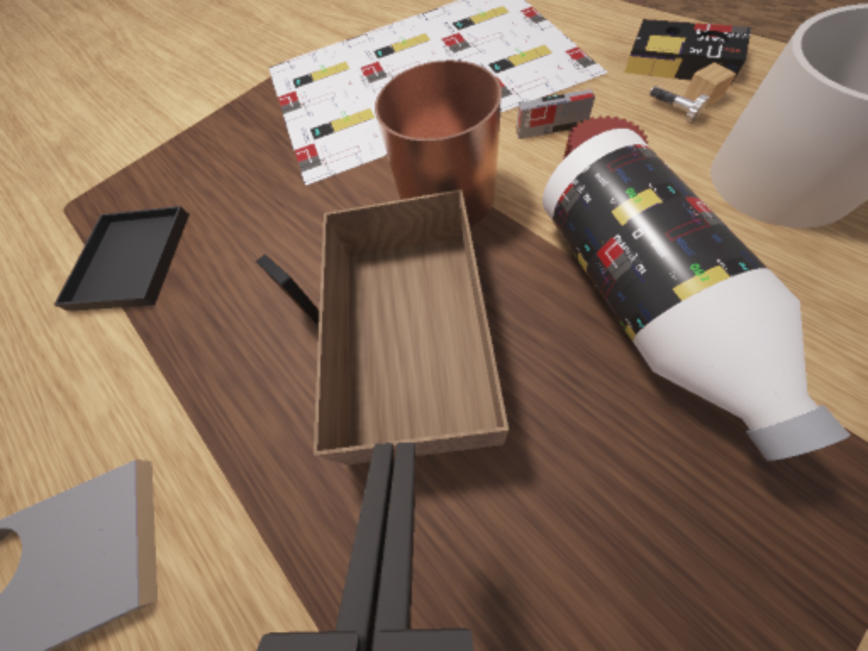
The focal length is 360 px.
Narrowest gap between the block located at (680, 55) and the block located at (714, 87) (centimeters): 0.9
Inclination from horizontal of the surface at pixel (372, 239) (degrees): 90
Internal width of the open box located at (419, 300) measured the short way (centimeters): 8.7
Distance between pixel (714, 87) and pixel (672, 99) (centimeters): 2.9
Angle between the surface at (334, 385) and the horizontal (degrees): 90
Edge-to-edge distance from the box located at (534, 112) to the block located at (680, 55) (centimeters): 7.5
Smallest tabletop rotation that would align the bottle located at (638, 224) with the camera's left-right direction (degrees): 71
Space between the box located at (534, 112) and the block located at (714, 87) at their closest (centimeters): 8.6
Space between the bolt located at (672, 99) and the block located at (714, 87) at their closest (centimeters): 0.7
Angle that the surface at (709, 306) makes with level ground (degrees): 29
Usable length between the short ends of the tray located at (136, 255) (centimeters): 8.8
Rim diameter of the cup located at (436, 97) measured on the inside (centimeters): 7.5
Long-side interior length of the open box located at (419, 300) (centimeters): 14.7
